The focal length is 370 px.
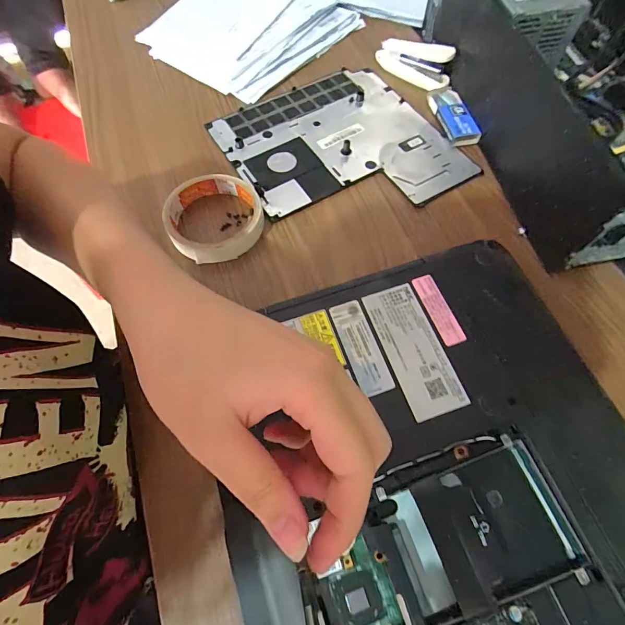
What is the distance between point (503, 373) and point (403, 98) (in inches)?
13.27

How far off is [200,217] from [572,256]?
1.090ft

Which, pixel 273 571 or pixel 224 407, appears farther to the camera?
pixel 273 571

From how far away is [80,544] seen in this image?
20.3 centimetres

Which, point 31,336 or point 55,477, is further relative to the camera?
point 31,336

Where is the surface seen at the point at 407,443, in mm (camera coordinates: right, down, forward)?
(61, 84, 235)

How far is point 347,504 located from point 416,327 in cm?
15.7

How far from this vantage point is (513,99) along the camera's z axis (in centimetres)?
38.2

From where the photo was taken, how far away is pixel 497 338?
0.260 m

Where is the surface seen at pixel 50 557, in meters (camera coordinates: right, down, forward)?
(-0.131, 0.123, 0.183)

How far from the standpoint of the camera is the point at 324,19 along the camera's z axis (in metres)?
0.478

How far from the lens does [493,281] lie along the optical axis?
0.912 ft

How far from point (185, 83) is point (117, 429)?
421mm

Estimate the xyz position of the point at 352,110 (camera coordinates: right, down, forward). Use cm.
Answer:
(4.6, -23.0, 41.8)

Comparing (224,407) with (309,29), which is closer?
(224,407)

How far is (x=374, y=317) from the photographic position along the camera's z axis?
0.883ft

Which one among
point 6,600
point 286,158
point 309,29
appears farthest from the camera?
point 309,29

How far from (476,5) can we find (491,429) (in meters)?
0.417

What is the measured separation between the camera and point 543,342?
0.832ft

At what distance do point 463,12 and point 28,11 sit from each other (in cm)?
96.0

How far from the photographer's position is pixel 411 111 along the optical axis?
1.364 ft

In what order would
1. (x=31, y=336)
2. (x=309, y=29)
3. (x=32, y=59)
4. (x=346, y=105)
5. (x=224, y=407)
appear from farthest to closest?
(x=32, y=59) → (x=309, y=29) → (x=346, y=105) → (x=31, y=336) → (x=224, y=407)

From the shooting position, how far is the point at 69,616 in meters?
0.194
